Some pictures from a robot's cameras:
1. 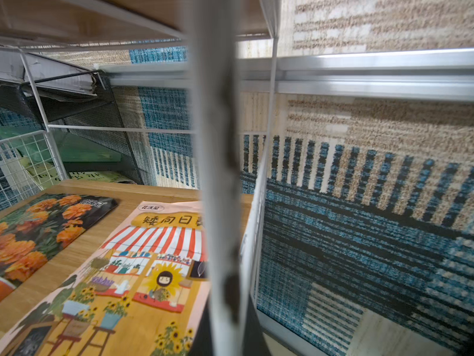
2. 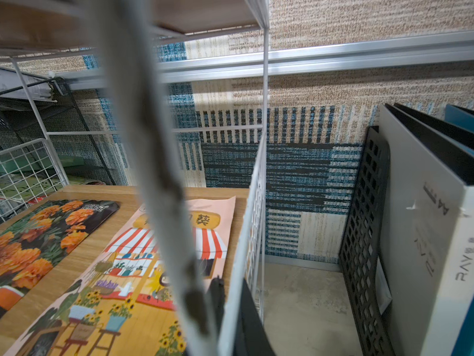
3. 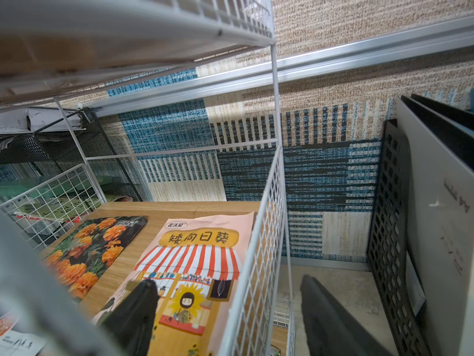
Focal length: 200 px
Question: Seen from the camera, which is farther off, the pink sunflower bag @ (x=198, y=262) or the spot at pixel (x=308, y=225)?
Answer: spot at pixel (x=308, y=225)

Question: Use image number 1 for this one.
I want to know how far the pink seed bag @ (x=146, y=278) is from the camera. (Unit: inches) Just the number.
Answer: 5.6

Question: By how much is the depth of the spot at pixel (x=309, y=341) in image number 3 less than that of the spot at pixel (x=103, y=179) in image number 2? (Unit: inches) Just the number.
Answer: 16.0

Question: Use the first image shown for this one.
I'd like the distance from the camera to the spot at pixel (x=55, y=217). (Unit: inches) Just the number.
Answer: 7.8

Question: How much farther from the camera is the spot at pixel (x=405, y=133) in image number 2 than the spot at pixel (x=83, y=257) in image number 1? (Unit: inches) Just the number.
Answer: 2.3

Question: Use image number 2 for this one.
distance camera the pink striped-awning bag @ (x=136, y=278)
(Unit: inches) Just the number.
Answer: 5.6

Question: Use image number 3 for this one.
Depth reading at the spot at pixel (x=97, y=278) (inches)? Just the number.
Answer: 7.4

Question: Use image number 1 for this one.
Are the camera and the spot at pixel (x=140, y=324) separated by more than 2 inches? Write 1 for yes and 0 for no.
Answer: 1

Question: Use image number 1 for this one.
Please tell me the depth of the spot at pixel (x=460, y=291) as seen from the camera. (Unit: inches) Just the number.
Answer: 8.7

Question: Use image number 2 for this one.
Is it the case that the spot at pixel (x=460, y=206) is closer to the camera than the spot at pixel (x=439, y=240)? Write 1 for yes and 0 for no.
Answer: 1

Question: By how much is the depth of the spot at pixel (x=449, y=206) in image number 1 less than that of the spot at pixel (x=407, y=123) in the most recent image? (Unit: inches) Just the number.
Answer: 2.3

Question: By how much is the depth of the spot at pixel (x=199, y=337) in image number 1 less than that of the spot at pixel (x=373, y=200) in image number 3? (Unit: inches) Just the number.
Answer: 13.2

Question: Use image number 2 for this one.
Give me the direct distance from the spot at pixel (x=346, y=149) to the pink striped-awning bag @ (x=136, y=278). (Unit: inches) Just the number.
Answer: 14.5

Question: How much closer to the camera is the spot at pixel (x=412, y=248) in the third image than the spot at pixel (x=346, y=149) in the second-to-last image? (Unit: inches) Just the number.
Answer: 3.6

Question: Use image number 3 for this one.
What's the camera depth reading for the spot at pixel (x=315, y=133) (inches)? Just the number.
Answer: 14.5

